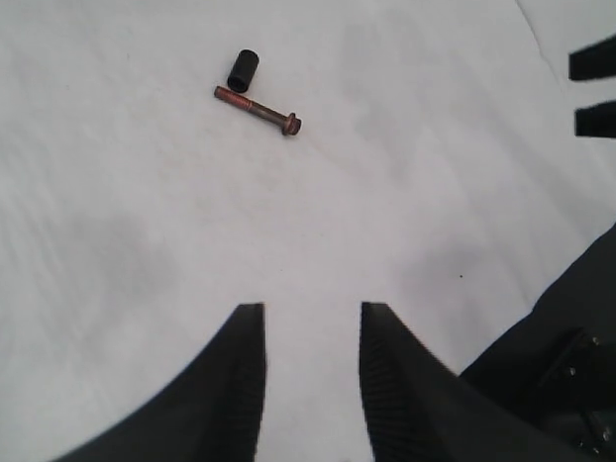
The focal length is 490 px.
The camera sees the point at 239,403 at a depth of 8.5 centimeters.
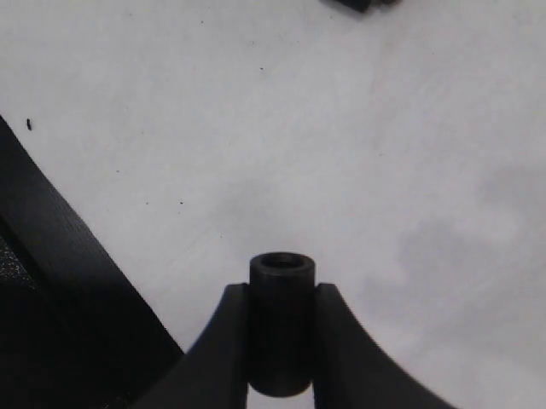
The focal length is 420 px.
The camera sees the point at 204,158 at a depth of 28.4 centimeters.
